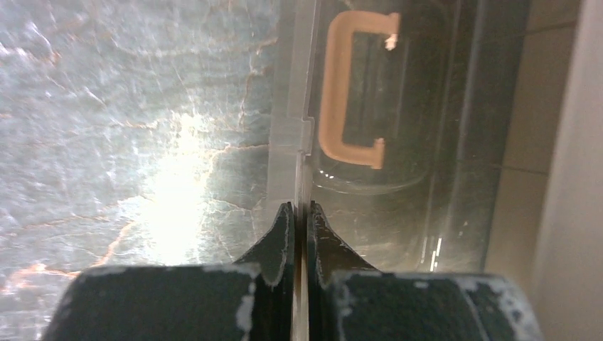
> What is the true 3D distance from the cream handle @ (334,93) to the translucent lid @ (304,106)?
Around 2.9 centimeters.
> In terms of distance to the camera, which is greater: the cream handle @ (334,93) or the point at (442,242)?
The point at (442,242).
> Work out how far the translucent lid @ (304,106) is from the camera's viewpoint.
Around 26.7 centimeters.
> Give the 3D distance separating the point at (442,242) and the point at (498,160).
Around 10.3 centimeters.
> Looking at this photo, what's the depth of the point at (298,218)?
Around 12.2 centimeters.
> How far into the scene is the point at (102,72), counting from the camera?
Around 22.7 centimeters.
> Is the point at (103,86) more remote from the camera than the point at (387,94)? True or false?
False.
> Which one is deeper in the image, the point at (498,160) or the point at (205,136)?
The point at (498,160).
